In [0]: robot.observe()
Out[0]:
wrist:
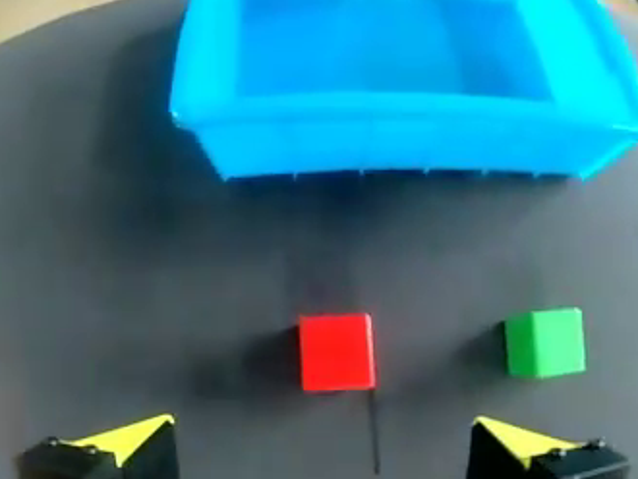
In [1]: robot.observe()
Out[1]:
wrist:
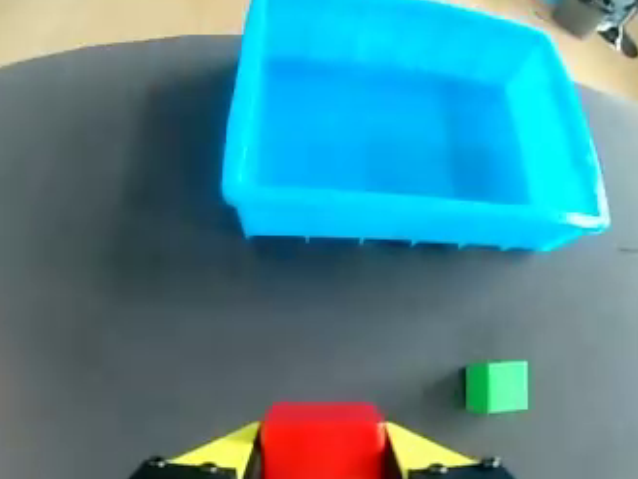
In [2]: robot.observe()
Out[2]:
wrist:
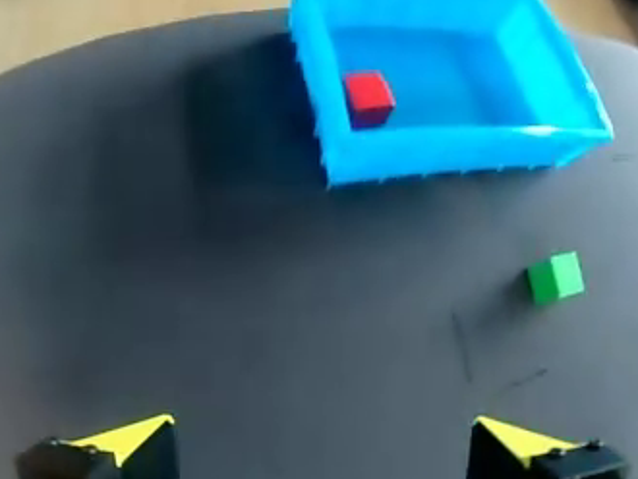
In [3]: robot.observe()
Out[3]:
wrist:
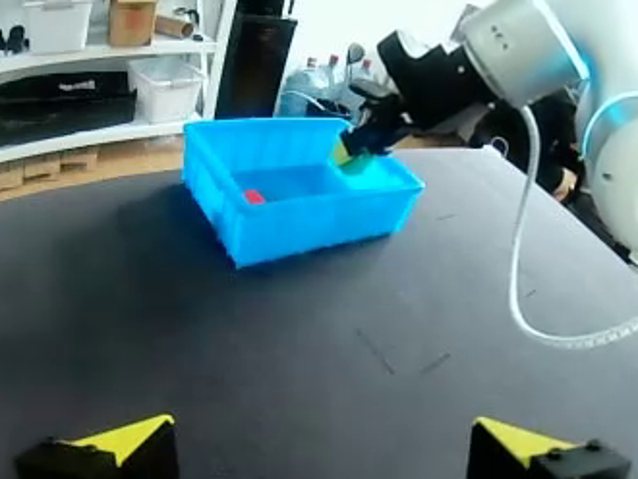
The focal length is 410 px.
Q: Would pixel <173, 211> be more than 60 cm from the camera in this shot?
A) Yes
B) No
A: B)
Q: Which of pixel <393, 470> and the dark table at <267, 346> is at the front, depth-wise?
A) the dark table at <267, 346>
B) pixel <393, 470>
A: B)
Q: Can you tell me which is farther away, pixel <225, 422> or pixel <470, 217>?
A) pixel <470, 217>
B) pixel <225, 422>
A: A)
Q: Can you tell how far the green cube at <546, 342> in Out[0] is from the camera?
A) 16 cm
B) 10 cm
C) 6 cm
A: A)
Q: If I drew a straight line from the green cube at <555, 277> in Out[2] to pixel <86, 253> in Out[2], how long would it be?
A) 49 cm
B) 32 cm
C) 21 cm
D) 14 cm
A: B)
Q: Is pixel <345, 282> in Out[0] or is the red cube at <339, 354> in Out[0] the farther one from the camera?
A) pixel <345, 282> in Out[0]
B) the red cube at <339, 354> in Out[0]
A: A)
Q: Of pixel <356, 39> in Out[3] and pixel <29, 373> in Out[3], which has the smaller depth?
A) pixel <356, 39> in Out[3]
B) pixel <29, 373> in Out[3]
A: B)
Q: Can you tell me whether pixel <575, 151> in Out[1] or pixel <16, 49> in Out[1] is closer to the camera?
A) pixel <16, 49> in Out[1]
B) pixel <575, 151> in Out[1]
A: B)
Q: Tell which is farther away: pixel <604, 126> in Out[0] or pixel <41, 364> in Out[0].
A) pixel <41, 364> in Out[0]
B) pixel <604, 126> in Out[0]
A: A)
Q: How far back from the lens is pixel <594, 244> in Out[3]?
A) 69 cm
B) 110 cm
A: A)
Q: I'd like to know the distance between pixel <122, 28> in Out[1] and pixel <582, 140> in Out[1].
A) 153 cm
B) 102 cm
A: A)
